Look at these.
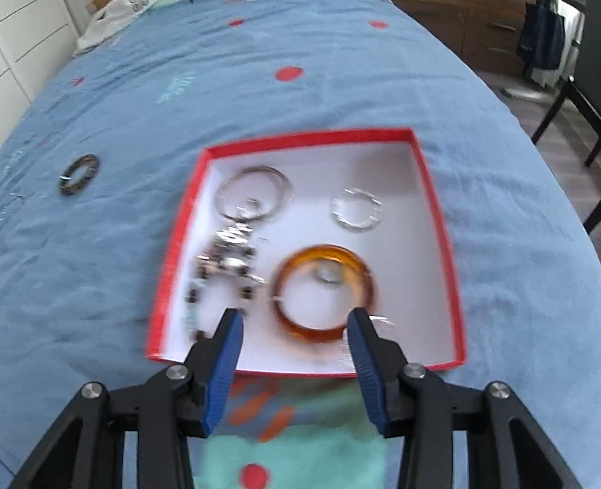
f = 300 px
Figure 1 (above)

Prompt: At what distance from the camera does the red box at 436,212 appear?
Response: 0.198 metres.

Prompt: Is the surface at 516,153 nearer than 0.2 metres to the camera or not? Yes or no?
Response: No.

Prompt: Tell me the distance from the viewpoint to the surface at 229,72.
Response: 0.427 metres.

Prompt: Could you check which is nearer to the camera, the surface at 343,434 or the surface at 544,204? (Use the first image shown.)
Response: The surface at 343,434.

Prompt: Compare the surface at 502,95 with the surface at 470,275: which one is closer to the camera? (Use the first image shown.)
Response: The surface at 470,275.

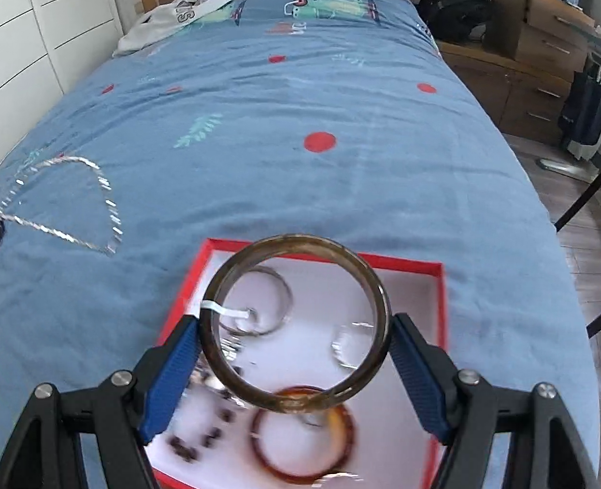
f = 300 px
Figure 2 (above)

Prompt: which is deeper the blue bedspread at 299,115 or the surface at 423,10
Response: The surface at 423,10.

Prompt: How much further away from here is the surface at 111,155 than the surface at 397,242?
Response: 0.149 metres.

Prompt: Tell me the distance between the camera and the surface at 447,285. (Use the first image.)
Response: 0.179 metres.

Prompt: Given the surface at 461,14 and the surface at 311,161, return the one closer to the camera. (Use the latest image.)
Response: The surface at 311,161.

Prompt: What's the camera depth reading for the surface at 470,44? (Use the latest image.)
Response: 1.011 metres.

